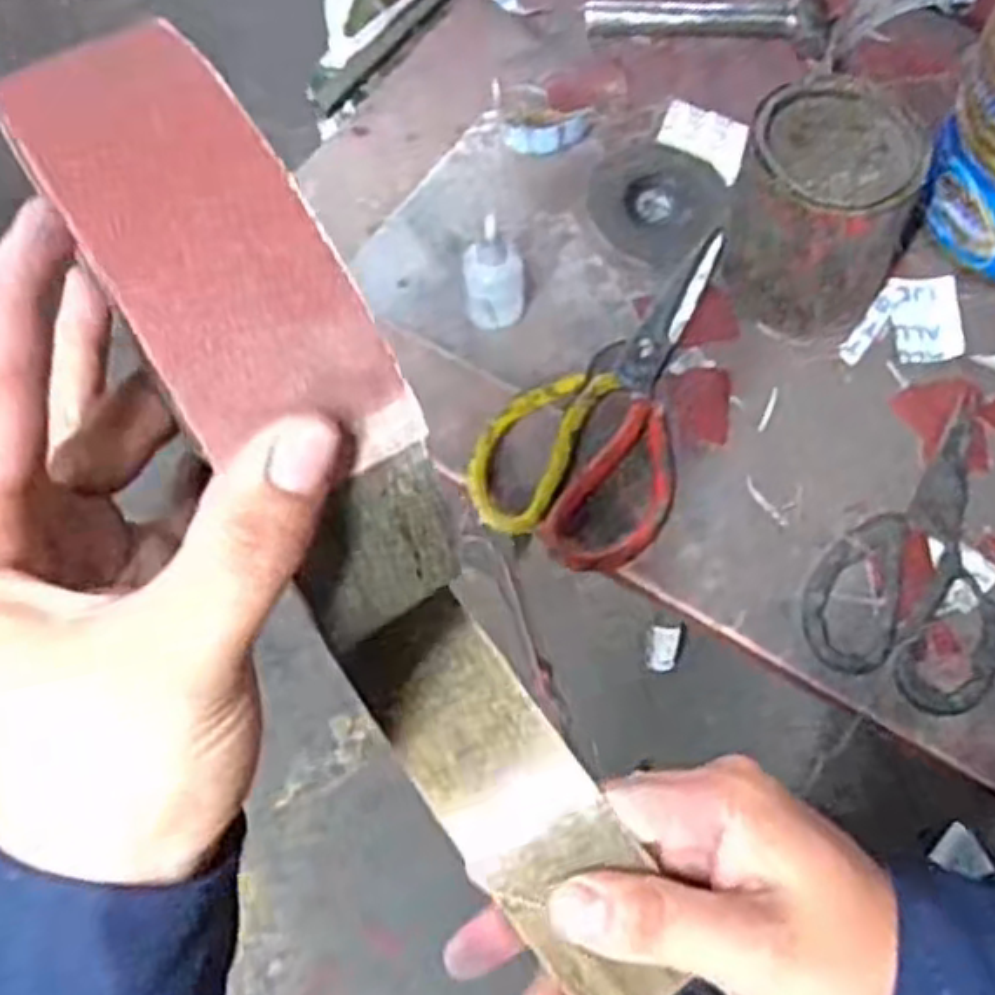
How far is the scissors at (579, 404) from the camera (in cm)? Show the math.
Opposite edges: (466, 472), (722, 253)
True size across the line of sight ~ 19.1 cm
Size in pixels = sqrt((722 - 466)**2 + (472 - 253)**2) = 337 px
Focal length ~ 1100 px
Depth = focal length * true size / size in pixels = 1100 * 19.1 / 337 = 62.3 cm
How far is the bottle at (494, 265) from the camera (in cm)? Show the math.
Opposite edges: (489, 213), (503, 329)
True size across the line of sight ~ 6.5 cm
Size in pixels = sqrt((503 - 489)**2 + (329 - 213)**2) = 117 px
Depth = focal length * true size / size in pixels = 1100 * 6.5 / 117 = 61.1 cm
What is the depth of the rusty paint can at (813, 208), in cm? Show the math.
Opposite edges: (862, 79), (778, 333)
True size across the line of sight ~ 15.1 cm
Size in pixels = sqrt((862 - 778)**2 + (333 - 79)**2) = 268 px
Depth = focal length * true size / size in pixels = 1100 * 15.1 / 268 = 62.0 cm
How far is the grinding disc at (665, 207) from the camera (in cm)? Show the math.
Opposite edges: (612, 246), (705, 161)
True size across the line of sight ~ 7.9 cm
Size in pixels = sqrt((705 - 612)**2 + (246 - 161)**2) = 126 px
Depth = focal length * true size / size in pixels = 1100 * 7.9 / 126 = 69.0 cm
